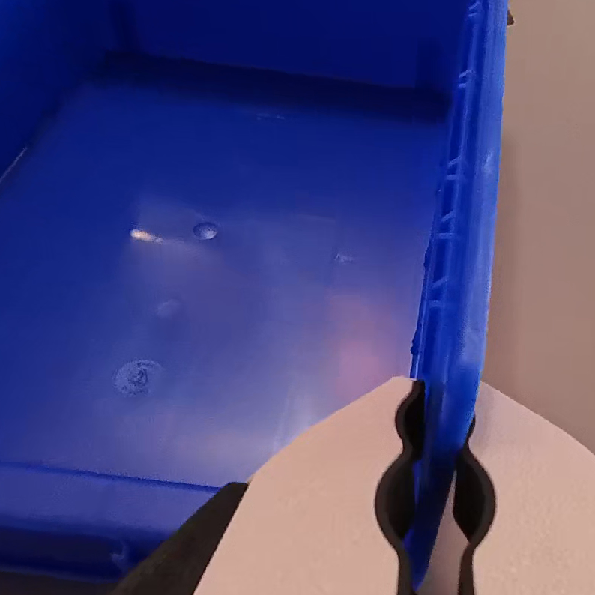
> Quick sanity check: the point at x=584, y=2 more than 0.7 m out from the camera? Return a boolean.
false
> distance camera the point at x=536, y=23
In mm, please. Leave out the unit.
405
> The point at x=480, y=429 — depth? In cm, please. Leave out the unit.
10.1
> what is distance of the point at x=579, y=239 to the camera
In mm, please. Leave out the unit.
263
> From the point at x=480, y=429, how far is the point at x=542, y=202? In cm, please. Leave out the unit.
21.1
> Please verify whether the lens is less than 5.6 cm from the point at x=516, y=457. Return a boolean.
false
